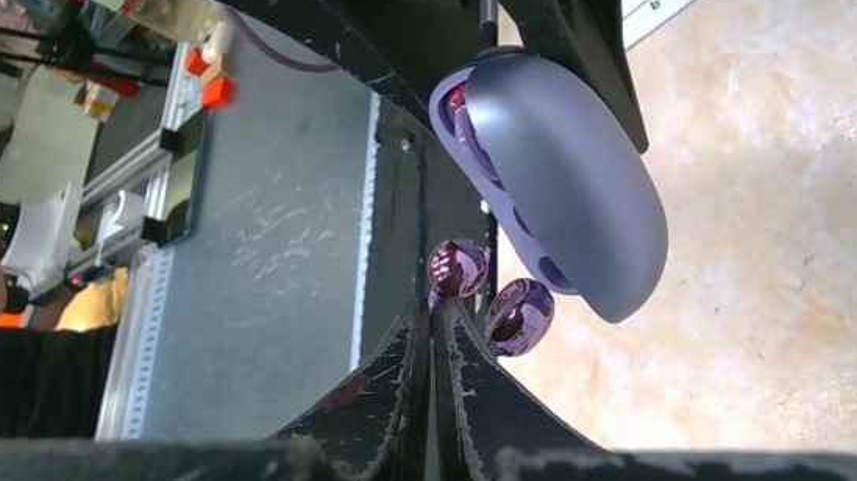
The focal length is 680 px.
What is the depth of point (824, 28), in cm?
31.6
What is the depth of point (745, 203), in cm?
31.9
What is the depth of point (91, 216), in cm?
99.3
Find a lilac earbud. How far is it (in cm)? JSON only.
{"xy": [519, 320], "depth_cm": 14.3}
